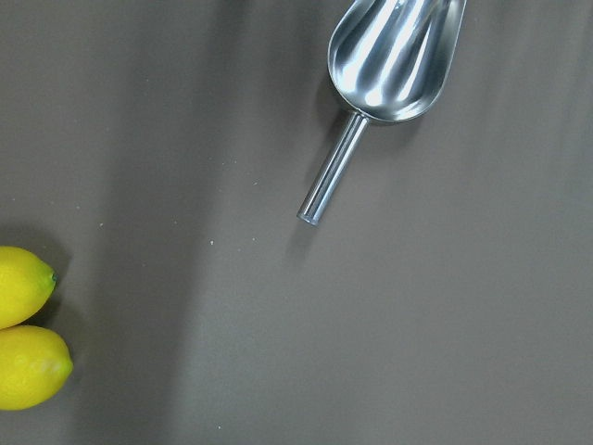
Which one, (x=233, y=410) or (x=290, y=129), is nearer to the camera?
(x=290, y=129)

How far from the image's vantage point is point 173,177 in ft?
1.239

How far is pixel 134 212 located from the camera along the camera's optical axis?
37.9cm

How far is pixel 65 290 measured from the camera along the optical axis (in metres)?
0.384

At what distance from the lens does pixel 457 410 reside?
411 mm

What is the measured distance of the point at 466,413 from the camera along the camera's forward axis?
41.2 cm

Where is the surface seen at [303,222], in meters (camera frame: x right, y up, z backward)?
(0.005, -0.002, -0.386)

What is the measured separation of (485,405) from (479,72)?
1.022 ft

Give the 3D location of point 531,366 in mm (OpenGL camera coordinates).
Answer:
(224, -139, -409)

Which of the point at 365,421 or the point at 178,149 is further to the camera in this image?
the point at 365,421

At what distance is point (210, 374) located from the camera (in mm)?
398

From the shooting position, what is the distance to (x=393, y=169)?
15.15 inches

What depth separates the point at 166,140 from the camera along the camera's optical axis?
0.374 metres

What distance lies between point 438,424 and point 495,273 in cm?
15.5

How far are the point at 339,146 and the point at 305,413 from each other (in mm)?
252

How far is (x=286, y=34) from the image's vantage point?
1.211 feet

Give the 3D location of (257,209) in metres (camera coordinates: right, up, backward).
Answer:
(-0.036, 0.010, -0.384)

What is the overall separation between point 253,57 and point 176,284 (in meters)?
0.212

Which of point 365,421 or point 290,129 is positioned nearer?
point 290,129

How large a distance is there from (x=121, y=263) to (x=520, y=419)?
15.96 inches

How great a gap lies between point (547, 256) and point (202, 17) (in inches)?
14.84
